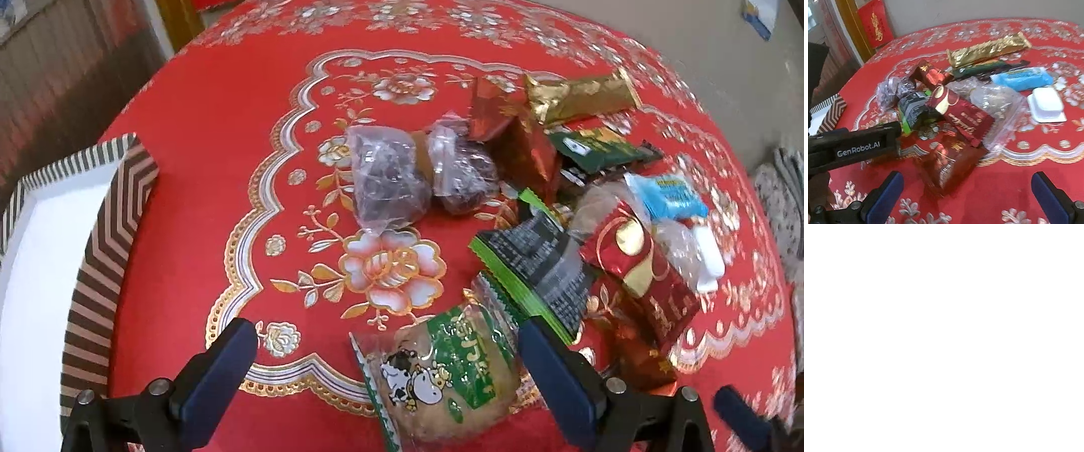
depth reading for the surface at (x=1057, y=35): 317 millimetres.
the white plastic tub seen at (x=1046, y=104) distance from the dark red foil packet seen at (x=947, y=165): 132 millimetres.
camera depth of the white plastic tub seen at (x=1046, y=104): 152 millimetres.
